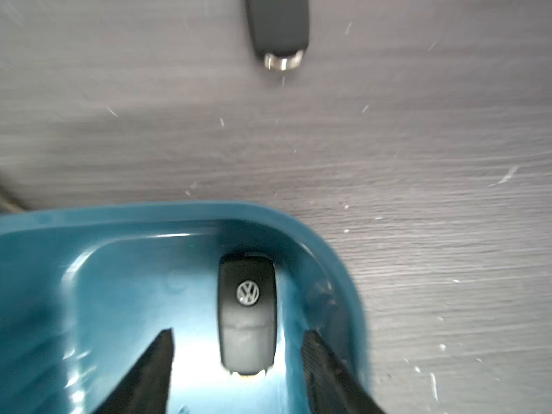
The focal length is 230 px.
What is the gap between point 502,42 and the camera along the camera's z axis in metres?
0.169

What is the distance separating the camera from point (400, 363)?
16.5cm

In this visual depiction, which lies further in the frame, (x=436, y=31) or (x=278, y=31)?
(x=436, y=31)

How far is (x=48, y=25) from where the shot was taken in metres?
0.125

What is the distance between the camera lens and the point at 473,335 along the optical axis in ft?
0.565

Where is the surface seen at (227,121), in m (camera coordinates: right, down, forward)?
(-0.031, -0.050, 0.143)

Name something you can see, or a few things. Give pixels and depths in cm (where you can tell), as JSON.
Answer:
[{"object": "bench", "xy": [426, 144], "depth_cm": 16.3}, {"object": "box", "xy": [139, 215]}, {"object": "key", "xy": [247, 304], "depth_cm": 12.1}]

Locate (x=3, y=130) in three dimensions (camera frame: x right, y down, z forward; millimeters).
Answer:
(-169, -45, 122)

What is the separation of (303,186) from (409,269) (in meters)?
0.086

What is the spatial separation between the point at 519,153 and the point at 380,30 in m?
0.116

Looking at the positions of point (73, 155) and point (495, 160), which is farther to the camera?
point (495, 160)

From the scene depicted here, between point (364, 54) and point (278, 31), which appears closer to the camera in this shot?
point (278, 31)

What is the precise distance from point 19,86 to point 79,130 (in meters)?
0.044

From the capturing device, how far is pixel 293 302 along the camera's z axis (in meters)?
0.138

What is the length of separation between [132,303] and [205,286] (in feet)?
0.147

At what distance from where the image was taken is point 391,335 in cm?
16.4

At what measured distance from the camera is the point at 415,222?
0.164 meters

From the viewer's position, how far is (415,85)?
6.34 inches
